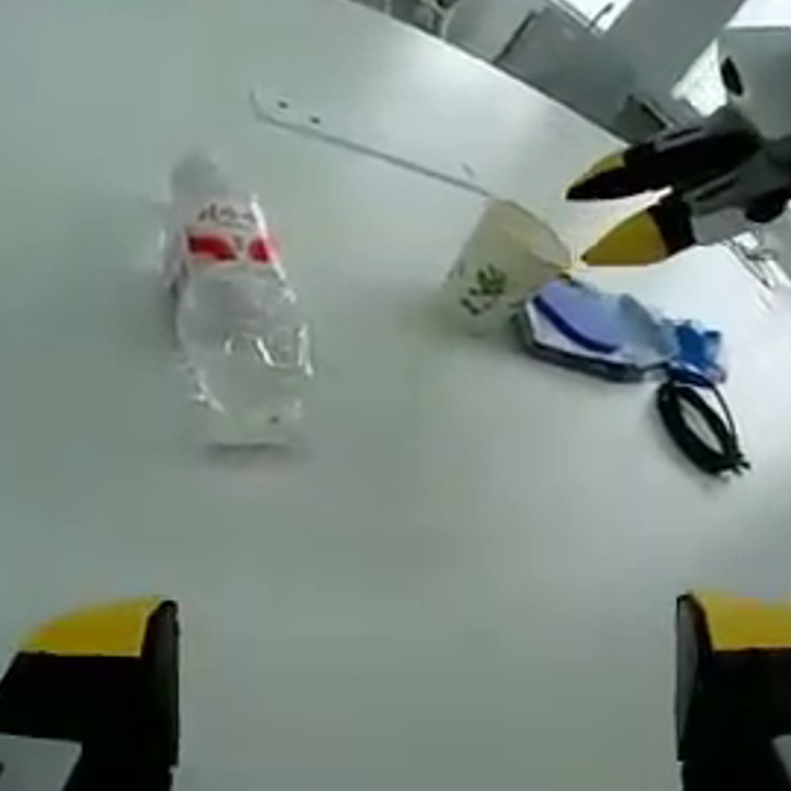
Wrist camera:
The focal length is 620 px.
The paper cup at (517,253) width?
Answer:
5.7 cm, roughly.
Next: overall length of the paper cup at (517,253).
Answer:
Looks like 9.6 cm.
